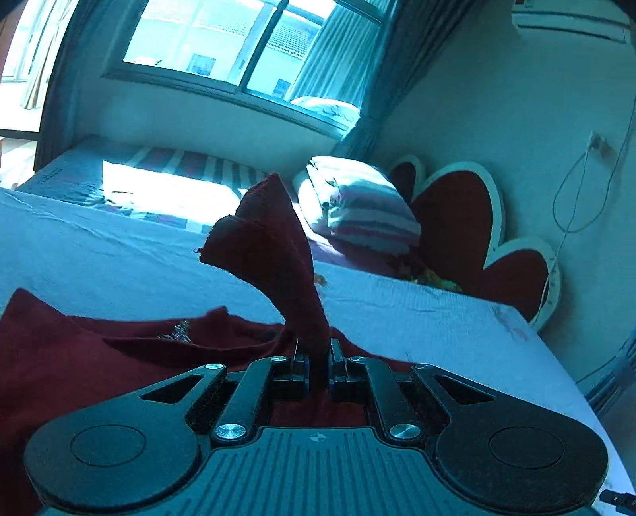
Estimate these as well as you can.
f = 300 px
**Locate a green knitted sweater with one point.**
I'd need a view that shows the green knitted sweater, and this one doesn't.

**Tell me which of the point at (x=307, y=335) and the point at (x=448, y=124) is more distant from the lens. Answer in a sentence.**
The point at (x=448, y=124) is farther.

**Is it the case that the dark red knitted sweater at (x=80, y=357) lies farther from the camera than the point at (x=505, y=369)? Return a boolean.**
false

